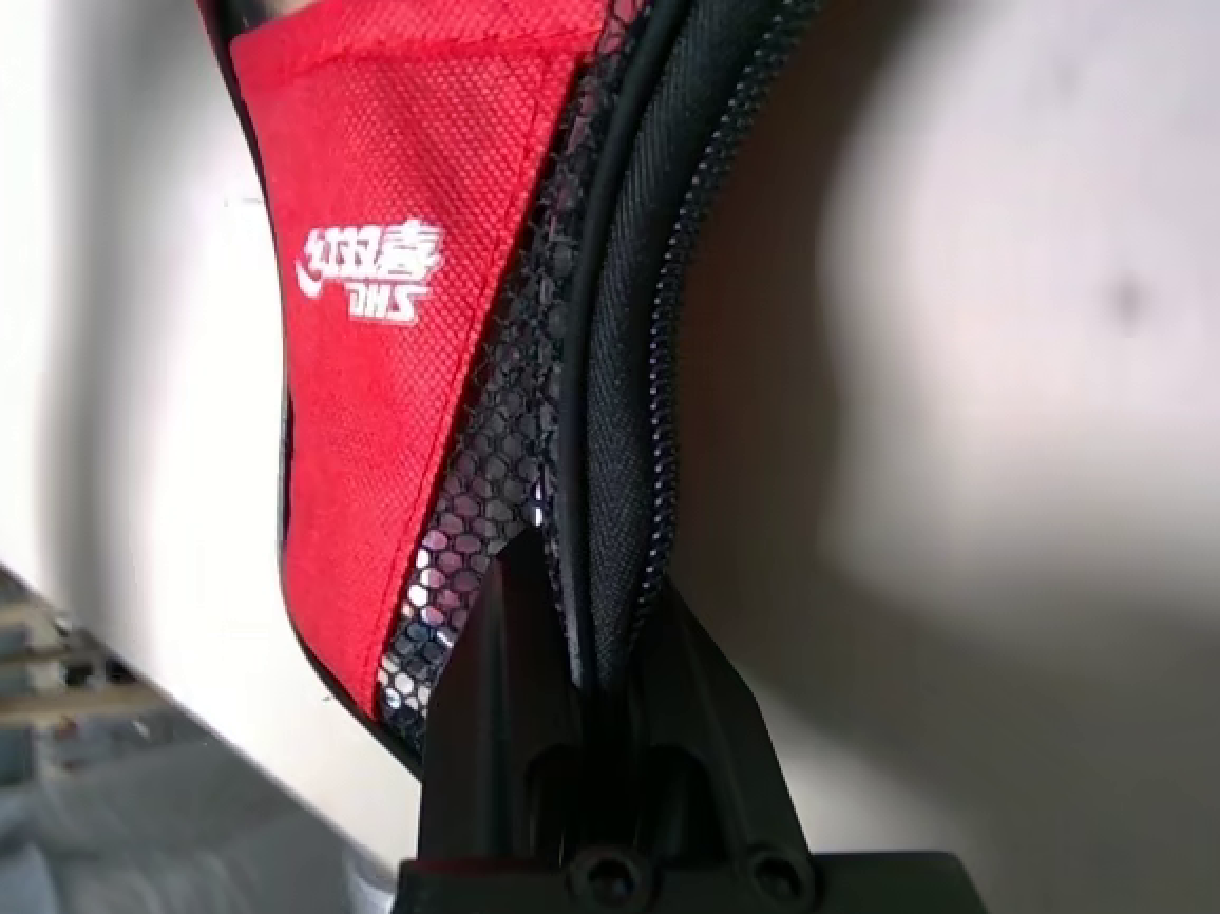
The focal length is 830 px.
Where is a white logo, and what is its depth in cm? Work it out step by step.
Position in the image: (383, 264)
Endpoints: (364, 317), (371, 226)
Apparent size = sqrt((371 - 364)**2 + (317 - 226)**2) = 91 px
True size ~ 1.4 cm
Depth = focal length * true size / apparent size = 830 * 1.4 / 91 = 12.8 cm
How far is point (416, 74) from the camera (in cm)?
11.4
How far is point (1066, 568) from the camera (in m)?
0.111
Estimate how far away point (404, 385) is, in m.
0.129
